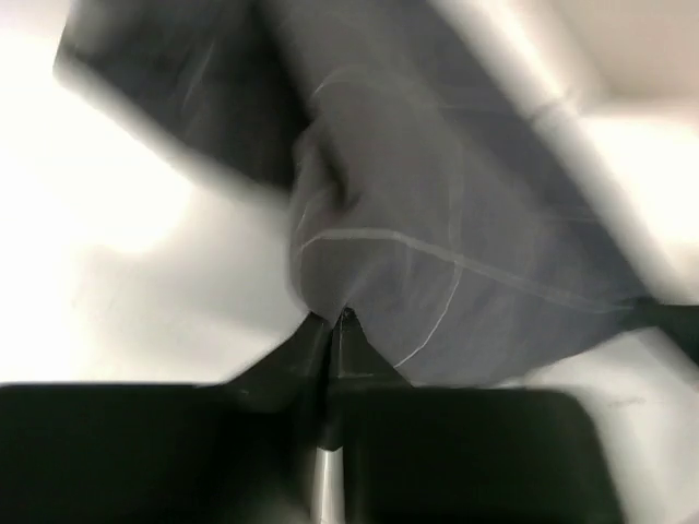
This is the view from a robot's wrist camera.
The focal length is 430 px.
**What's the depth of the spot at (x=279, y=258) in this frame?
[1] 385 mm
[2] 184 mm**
1

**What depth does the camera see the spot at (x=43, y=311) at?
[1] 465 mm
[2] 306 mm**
2

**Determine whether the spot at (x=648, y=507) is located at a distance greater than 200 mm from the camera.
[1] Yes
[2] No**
1

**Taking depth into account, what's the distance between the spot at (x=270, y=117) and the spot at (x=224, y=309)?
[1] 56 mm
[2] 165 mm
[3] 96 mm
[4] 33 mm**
2

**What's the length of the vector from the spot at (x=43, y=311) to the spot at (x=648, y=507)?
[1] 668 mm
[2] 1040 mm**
1

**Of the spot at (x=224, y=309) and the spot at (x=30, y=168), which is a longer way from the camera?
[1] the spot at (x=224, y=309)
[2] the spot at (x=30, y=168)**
1

